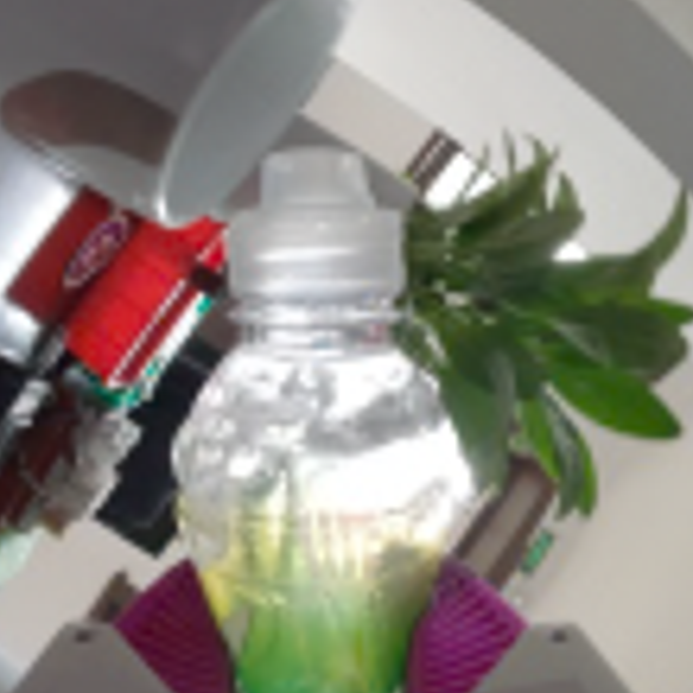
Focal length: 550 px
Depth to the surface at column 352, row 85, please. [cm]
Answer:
314.5 cm
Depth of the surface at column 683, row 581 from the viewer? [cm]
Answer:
235.4 cm
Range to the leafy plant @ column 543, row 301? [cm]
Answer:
48.0 cm
